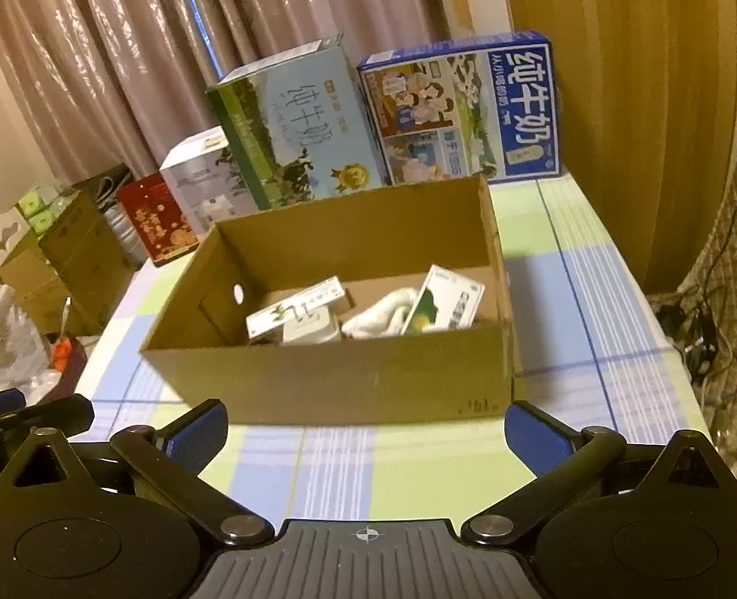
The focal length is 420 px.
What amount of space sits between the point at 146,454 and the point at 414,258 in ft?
1.497

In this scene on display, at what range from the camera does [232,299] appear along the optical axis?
0.526 meters

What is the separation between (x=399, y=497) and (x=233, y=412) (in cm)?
19.1

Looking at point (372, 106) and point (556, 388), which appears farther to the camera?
point (372, 106)

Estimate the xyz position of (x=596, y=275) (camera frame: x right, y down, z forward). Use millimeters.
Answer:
(269, -28, 450)

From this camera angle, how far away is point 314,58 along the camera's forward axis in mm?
492

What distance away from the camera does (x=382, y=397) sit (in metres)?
0.353

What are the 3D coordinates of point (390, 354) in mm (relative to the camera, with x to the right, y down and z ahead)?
(16, 40, 309)

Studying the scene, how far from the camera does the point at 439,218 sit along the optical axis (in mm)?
463

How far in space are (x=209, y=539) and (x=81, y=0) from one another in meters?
1.895

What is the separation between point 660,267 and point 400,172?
2.269 ft

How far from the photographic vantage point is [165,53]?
1.255 meters

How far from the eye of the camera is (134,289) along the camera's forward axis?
707 mm

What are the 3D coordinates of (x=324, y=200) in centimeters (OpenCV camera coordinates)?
(-4.9, -11.1, 46.8)

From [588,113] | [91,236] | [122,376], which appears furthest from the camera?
[91,236]

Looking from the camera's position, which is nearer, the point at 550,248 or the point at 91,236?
the point at 550,248

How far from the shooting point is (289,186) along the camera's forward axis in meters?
0.633

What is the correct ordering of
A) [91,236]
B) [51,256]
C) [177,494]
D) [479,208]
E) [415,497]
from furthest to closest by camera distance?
[91,236]
[51,256]
[479,208]
[415,497]
[177,494]

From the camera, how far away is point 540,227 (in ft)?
1.763

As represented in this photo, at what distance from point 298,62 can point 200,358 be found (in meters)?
0.397

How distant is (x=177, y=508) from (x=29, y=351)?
136.3 cm

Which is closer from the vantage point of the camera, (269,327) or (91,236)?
(269,327)

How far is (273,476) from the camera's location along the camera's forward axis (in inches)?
15.00
